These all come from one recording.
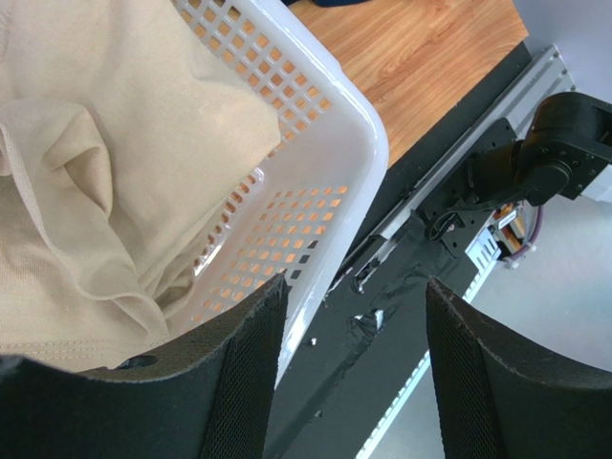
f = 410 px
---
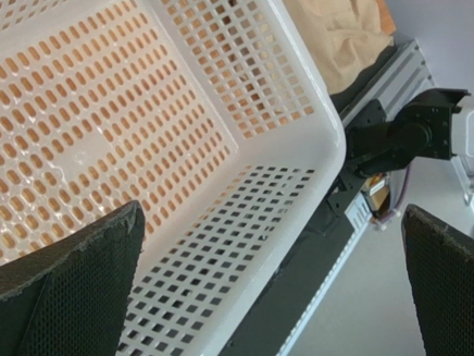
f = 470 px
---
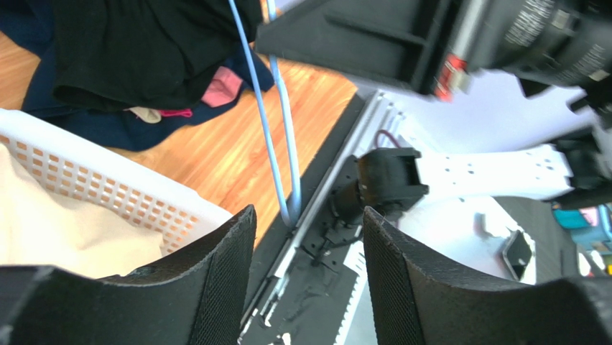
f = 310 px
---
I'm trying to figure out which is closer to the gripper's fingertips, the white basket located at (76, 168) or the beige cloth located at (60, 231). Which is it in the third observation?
The beige cloth.
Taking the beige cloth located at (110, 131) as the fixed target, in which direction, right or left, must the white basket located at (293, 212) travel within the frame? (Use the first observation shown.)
Left.
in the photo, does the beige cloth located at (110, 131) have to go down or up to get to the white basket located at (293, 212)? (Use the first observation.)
Down.
